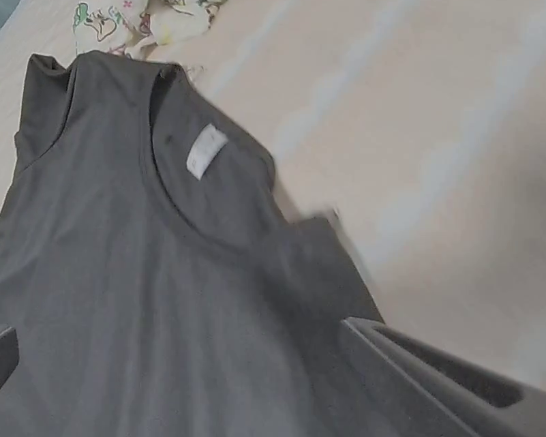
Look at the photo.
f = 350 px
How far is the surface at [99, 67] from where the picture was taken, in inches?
Somewhere near 10.9 inches.
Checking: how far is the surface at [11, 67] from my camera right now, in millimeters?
544 millimeters or so.
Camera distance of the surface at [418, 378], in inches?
Looks like 2.9 inches.
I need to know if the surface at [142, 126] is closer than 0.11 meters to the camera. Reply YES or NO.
NO.
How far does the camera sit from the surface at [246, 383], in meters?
About 0.166 meters from the camera.
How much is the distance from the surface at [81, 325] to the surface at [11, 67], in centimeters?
It's about 63.3 centimeters.
